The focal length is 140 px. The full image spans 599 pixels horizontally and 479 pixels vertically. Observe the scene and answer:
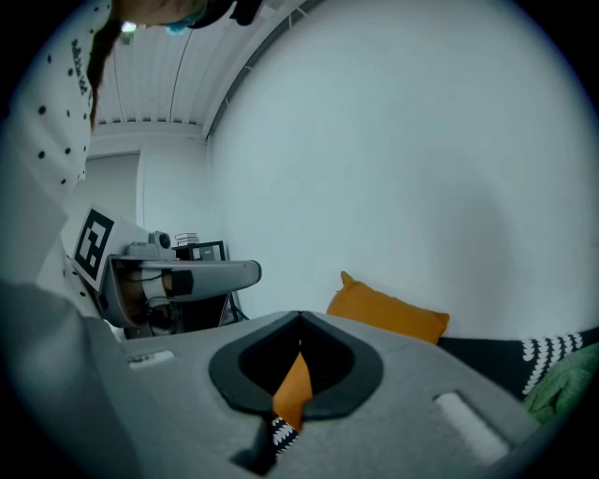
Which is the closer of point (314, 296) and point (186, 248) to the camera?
point (314, 296)

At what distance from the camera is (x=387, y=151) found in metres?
0.354

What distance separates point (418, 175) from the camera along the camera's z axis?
0.309 metres

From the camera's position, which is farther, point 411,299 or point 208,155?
point 208,155

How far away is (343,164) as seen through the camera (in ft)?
1.532

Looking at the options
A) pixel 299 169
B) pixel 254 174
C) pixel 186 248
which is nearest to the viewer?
pixel 299 169

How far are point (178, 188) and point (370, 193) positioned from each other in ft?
7.295

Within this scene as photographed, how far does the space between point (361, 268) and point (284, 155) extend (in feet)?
2.137

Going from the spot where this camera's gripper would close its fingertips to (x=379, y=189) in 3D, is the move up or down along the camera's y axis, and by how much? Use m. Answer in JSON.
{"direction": "up", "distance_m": 0.213}

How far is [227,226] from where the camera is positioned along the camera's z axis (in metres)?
1.393

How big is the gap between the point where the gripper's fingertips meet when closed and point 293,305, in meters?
0.746

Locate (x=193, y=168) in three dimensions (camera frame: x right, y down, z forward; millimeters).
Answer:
(-1541, -1025, 1614)

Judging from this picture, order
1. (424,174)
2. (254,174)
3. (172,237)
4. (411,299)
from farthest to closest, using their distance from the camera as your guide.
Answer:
(172,237) > (254,174) > (411,299) > (424,174)

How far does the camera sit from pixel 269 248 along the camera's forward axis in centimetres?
87.3

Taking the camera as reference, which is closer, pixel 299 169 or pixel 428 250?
pixel 428 250

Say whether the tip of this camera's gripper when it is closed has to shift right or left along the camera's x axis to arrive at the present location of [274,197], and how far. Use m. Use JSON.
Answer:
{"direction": "left", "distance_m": 0.139}

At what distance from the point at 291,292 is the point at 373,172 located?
696mm

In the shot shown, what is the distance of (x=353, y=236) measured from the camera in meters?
0.483

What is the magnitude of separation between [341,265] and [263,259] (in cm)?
58.4

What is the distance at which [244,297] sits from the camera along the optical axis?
1362 millimetres

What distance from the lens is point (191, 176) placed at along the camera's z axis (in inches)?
63.21

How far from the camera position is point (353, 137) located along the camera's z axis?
0.420 metres

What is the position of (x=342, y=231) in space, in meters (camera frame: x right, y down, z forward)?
(0.153, -0.032, 0.512)

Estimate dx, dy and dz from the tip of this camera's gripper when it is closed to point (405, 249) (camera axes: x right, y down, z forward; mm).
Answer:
(319, -26, 259)

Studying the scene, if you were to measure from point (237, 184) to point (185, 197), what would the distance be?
1109 millimetres

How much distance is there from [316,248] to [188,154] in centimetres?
232.5

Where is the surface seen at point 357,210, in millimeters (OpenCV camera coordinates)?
(195, -100, 458)
